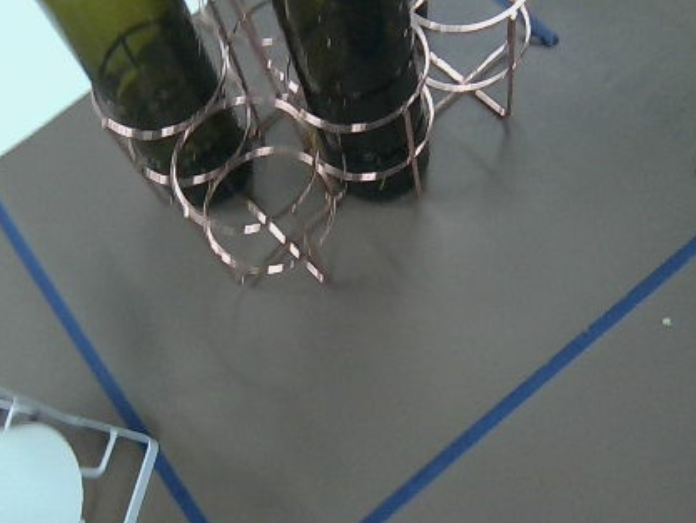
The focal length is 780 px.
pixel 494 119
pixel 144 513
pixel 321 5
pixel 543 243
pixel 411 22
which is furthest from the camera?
pixel 494 119

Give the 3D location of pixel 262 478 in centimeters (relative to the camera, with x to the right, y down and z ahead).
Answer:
(-5.4, 13.8, 48.9)

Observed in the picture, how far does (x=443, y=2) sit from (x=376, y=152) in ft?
0.590

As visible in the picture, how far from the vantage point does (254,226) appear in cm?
54.4

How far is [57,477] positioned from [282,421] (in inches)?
5.92

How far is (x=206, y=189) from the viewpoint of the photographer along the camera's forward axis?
551 millimetres

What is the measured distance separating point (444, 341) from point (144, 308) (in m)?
0.211

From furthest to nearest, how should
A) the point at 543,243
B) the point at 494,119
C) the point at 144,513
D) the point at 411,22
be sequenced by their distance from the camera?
1. the point at 494,119
2. the point at 543,243
3. the point at 144,513
4. the point at 411,22

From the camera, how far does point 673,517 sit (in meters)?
0.449

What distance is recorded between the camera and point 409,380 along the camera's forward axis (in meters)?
0.501

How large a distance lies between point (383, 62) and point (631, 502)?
293 millimetres

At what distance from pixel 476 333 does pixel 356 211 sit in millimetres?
122

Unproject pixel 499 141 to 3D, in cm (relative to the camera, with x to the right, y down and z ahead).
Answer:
(10.8, -8.5, 55.8)

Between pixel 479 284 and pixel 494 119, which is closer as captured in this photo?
pixel 479 284

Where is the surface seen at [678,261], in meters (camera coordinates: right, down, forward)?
(0.215, 0.000, 0.508)

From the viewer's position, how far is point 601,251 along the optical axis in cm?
51.7

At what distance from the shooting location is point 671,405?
0.474 m

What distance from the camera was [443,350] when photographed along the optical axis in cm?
50.5

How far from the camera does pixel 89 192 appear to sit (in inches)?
23.08

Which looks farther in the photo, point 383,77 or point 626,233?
point 626,233

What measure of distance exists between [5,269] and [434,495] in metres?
0.350

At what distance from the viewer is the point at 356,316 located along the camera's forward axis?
0.522 meters
